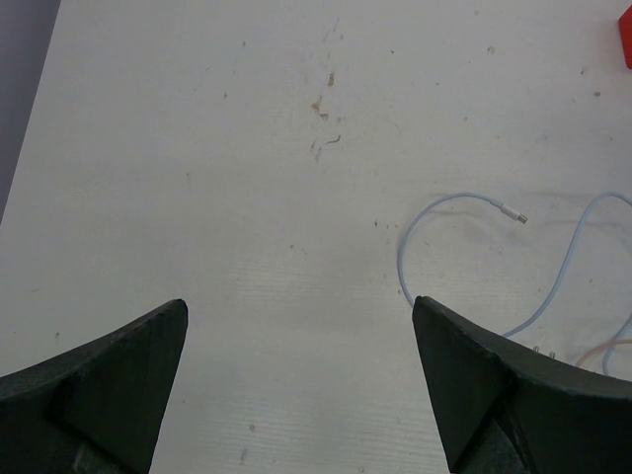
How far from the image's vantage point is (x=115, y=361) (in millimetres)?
95

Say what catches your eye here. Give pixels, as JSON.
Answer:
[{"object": "thin cable", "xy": [464, 195]}]

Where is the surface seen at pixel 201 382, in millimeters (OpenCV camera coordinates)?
(-101, 120, 321)

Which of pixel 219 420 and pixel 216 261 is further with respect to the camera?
pixel 216 261

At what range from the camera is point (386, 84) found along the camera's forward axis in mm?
378

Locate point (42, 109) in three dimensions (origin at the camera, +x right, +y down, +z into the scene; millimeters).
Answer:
(-290, -136, 394)

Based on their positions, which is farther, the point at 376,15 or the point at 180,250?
the point at 376,15

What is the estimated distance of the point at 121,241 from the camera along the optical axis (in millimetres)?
355

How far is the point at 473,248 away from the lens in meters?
0.336

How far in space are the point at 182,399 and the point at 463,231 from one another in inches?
11.05

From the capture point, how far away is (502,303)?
1.061 ft

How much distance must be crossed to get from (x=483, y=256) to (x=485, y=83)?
0.173 m

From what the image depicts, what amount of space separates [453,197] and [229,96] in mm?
240

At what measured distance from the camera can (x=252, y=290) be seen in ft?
1.107

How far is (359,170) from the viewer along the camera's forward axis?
358 mm

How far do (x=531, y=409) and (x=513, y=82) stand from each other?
38.4 centimetres

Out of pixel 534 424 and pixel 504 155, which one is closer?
pixel 534 424

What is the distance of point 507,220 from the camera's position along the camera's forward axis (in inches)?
13.38
